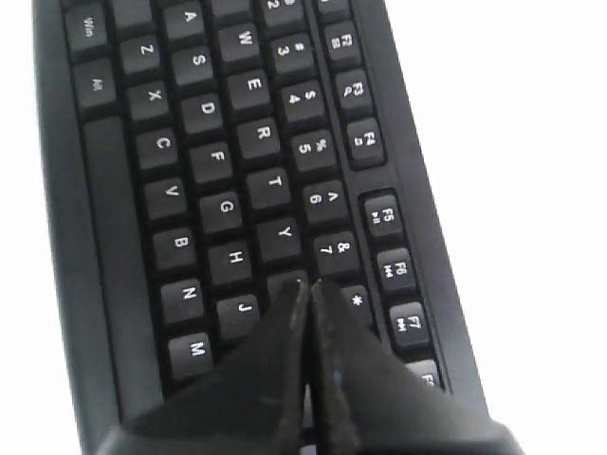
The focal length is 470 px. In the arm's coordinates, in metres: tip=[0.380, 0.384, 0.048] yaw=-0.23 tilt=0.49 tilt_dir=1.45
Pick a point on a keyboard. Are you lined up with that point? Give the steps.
Keyboard: pixel (232, 154)
Going straight down, the gripper lands at: (312, 320)
Gap right in the image ~ -0.029 m
Gap up in the image ~ 0.060 m
Image right, in the arm's axes = (cos(yaw), sin(yaw)) = (cos(-0.23), sin(-0.23)) = (0.974, -0.228)
Image up, in the arm's axes = (-sin(yaw), cos(yaw)) = (0.228, 0.974)
Move = gap right * image right + gap up * image up = -0.029 * (0.974, -0.228) + 0.060 * (0.228, 0.974) = (-0.015, 0.065) m
Goal = tip + move = (0.380, 0.384) + (-0.015, 0.065) = (0.365, 0.449) m
Distance to move = sqrt((-0.015)**2 + 0.065**2) = 0.067 m
Lined up (within 0.02 m)? 0.067 >= 0.02, so no
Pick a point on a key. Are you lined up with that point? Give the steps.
Key: pixel (182, 300)
Going straight down, the gripper lands at: (312, 320)
Gap right in the image ~ -0.046 m
Gap up in the image ~ 0.006 m
Image right, in the arm's axes = (cos(yaw), sin(yaw)) = (cos(-0.23), sin(-0.23)) = (0.974, -0.228)
Image up, in the arm's axes = (-sin(yaw), cos(yaw)) = (0.228, 0.974)
Move = gap right * image right + gap up * image up = -0.046 * (0.974, -0.228) + 0.006 * (0.228, 0.974) = (-0.043, 0.016) m
Goal = tip + move = (0.380, 0.384) + (-0.043, 0.016) = (0.337, 0.400) m
Distance to move = sqrt((-0.043)**2 + 0.016**2) = 0.046 m
Lined up (within 0.02 m)? 0.046 >= 0.02, so no
